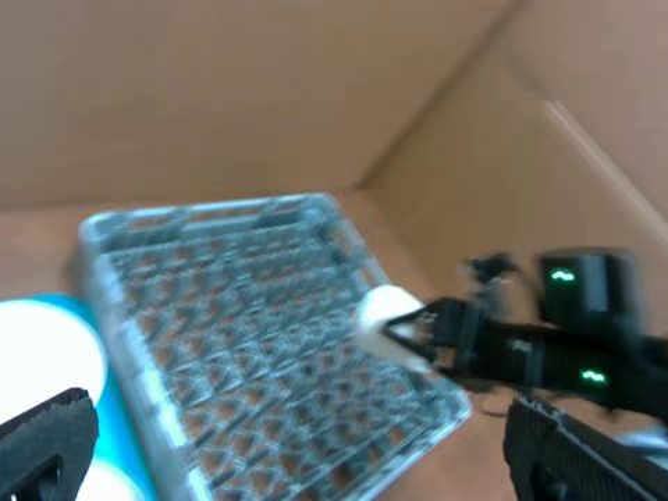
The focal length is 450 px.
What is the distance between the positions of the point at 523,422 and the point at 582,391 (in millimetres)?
344

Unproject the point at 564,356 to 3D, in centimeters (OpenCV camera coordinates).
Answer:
(19.3, 9.0, 39.2)

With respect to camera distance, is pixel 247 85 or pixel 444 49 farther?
pixel 444 49

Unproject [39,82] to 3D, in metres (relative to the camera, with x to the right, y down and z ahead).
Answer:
(-0.352, -0.201, 0.513)

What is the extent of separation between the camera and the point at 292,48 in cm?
68.6

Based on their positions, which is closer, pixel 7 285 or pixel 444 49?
pixel 7 285

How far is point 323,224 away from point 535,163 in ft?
1.473

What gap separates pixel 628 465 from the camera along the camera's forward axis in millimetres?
68

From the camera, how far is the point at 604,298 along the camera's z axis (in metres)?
0.374

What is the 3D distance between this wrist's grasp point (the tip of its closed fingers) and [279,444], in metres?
0.605

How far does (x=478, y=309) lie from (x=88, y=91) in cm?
53.5

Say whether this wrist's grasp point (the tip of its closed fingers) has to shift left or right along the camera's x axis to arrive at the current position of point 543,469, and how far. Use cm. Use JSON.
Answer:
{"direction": "right", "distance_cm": 4.6}

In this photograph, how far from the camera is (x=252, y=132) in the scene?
795 millimetres

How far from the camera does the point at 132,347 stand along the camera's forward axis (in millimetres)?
525

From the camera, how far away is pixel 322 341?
0.800 metres

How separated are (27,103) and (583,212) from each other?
0.946 meters

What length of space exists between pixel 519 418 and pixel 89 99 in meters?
0.638

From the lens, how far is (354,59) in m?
0.781

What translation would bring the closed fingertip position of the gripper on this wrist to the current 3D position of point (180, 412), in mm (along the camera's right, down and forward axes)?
(-198, 183, 494)

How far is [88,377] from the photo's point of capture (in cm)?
54.8

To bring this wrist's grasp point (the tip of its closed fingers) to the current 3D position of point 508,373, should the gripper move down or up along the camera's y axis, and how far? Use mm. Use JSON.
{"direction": "down", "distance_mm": 77}

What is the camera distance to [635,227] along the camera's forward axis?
0.858 meters

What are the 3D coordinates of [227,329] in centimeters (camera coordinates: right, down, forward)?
(-16.9, 12.5, 70.7)

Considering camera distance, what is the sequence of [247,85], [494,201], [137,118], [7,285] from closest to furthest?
[7,285]
[137,118]
[247,85]
[494,201]

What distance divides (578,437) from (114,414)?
592 millimetres

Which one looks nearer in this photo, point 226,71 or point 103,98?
point 103,98

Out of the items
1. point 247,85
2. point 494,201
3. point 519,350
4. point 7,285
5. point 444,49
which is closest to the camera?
point 519,350
